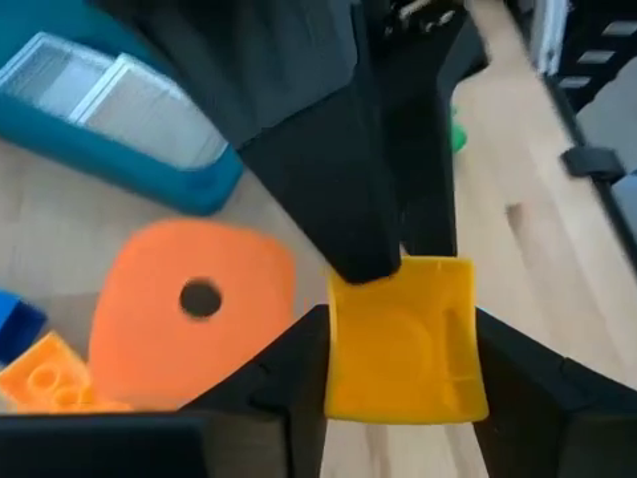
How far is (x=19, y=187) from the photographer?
11.06 inches

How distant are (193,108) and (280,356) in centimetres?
24.6

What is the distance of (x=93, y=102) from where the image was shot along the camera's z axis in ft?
0.870

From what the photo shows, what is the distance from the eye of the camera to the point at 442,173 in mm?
120

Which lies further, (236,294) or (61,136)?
(61,136)

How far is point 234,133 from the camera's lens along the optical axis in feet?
0.281

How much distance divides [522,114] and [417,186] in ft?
1.003

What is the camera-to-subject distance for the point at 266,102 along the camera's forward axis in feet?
0.268

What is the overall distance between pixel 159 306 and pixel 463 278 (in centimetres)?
13.4

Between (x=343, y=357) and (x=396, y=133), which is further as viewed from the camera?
(x=396, y=133)

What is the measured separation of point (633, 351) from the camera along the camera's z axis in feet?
0.924

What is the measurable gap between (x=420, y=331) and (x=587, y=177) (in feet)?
1.116

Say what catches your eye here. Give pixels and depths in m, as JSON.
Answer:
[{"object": "orange block", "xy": [48, 379], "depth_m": 0.217}]

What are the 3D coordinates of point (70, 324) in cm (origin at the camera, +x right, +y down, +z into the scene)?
(-13.8, 4.8, 24.9)

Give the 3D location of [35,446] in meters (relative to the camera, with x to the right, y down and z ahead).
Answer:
(-0.024, 0.017, 0.037)

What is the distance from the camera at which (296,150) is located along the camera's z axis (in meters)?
0.082

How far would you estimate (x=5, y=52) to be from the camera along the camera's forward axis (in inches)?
11.51

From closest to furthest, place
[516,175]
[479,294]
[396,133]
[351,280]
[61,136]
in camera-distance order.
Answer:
[351,280] < [396,133] < [61,136] < [479,294] < [516,175]
